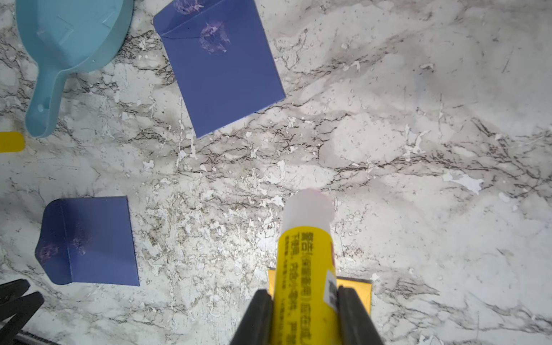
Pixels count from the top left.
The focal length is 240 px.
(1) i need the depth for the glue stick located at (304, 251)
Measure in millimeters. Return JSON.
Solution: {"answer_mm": 83}
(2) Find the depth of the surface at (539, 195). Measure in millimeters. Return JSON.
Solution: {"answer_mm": 186}
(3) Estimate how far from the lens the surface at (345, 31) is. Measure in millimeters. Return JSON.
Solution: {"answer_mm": 218}
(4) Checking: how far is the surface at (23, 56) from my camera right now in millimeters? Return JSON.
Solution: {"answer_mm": 341}
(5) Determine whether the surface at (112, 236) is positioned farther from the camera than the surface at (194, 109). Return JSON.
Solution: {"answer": true}
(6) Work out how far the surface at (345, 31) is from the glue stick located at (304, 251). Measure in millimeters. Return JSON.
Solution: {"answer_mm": 208}
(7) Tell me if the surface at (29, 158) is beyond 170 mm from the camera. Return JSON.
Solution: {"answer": true}
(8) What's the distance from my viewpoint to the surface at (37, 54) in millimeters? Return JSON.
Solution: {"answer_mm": 304}
